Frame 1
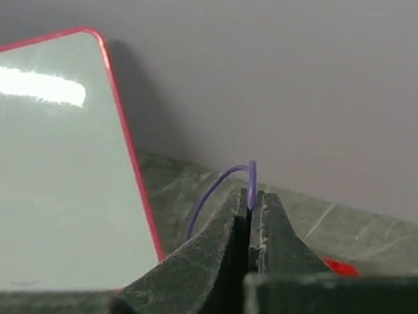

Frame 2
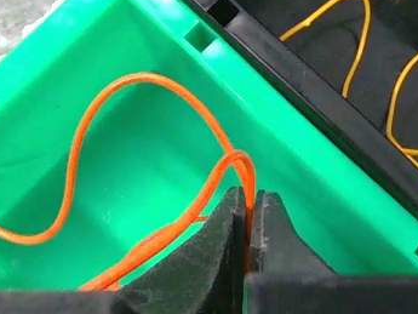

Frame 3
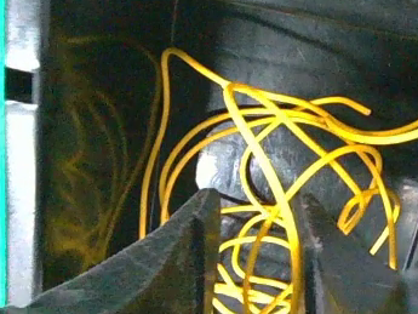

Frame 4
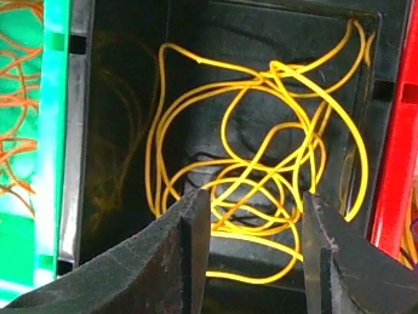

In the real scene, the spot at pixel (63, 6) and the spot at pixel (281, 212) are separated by 13.5cm, point to point.
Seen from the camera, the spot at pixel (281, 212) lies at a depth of 25.8cm.
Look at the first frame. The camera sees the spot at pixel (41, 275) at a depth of 61.2cm.
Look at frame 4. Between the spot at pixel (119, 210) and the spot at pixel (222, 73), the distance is 8.2cm.
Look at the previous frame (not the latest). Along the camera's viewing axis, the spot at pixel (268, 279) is 19.5cm out.
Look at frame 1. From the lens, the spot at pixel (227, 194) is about 72.0cm away.
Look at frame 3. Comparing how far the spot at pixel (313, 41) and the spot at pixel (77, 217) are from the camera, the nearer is the spot at pixel (77, 217).
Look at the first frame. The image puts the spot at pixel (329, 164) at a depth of 64.2cm.
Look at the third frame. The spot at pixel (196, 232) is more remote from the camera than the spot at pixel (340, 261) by 3.8cm.
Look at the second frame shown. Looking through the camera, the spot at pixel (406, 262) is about 14.7cm away.
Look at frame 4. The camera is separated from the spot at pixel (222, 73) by 26.3cm.
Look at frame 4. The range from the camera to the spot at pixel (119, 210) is 24.7cm.
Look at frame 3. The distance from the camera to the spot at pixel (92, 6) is 12.4cm.
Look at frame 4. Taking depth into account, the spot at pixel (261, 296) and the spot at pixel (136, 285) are 19.5cm apart.
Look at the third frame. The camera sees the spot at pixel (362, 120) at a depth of 17.3cm.
